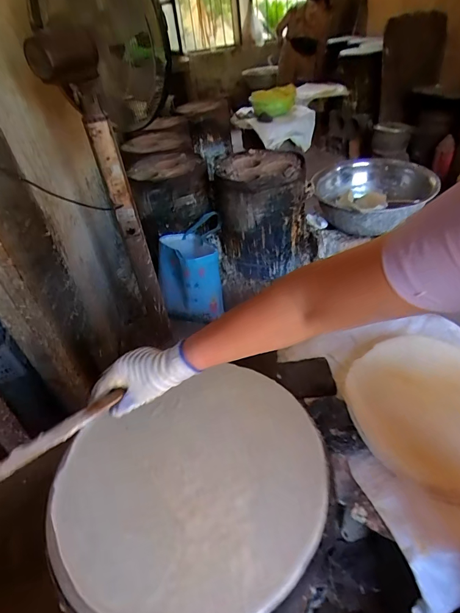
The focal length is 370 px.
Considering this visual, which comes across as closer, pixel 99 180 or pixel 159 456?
pixel 159 456

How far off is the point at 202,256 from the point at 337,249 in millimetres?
613

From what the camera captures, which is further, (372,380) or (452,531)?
(372,380)

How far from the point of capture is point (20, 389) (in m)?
1.439

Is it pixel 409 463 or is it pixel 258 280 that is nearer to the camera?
pixel 409 463

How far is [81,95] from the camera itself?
41.06 inches

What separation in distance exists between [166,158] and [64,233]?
699 millimetres

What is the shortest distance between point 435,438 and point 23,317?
1.205m

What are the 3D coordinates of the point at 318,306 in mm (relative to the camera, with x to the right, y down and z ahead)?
(92, 0, 381)

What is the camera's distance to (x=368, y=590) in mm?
1011

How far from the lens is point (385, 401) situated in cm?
79.3

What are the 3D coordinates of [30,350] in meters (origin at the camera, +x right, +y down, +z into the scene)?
(-0.724, 0.158, 1.336)

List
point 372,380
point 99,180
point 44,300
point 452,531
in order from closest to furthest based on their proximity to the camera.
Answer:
point 452,531 < point 372,380 < point 44,300 < point 99,180

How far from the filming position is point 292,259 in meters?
1.656

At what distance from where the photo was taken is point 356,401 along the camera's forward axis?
78.9cm

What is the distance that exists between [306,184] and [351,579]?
4.548 feet

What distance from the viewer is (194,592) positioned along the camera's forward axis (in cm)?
40.1

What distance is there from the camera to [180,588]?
40.5cm

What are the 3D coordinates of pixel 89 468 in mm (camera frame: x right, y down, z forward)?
(-201, 234, 530)

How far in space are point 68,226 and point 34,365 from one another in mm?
565

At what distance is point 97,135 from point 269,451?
0.953 m

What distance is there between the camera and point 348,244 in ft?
5.378

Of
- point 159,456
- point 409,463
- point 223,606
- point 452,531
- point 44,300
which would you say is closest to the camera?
point 223,606
